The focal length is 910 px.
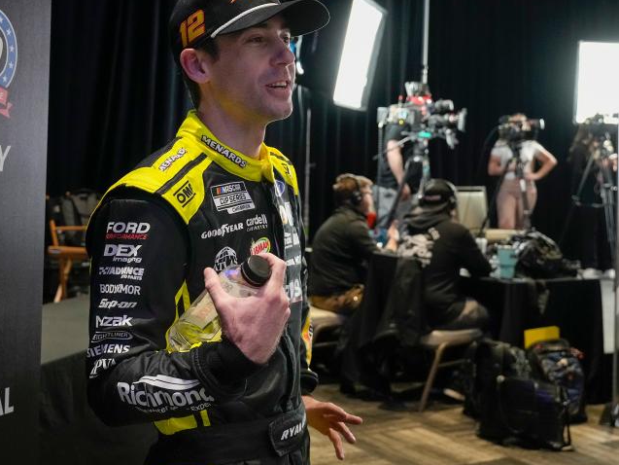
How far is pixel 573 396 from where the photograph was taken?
14.5 ft

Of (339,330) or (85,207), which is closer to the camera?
(339,330)

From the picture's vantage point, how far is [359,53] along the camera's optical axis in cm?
612

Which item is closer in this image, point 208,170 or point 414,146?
point 208,170

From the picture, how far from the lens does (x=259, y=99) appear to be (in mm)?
1277

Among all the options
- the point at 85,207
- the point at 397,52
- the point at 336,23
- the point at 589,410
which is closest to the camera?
the point at 589,410

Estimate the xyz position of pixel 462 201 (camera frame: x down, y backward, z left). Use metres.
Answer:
(-0.25, -7.45, -1.24)

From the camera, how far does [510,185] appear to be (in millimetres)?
7541

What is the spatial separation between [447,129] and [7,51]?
5.28 meters

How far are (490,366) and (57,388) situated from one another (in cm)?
217

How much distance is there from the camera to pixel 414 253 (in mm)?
4551

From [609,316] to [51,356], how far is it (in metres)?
4.23

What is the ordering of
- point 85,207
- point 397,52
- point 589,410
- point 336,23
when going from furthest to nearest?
point 397,52 → point 85,207 → point 336,23 → point 589,410

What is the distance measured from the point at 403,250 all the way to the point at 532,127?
242 centimetres

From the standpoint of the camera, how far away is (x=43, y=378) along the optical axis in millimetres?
2612

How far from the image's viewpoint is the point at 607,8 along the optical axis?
10.1 metres

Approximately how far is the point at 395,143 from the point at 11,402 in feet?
16.7

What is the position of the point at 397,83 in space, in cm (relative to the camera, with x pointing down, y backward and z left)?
(-151, -918, -89)

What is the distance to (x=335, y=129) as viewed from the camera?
28.5 feet

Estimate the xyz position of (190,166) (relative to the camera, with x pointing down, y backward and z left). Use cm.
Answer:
(-9, -124, 16)

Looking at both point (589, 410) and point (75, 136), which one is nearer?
point (589, 410)

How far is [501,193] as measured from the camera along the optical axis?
7.58 meters

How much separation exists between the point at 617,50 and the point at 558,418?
172cm
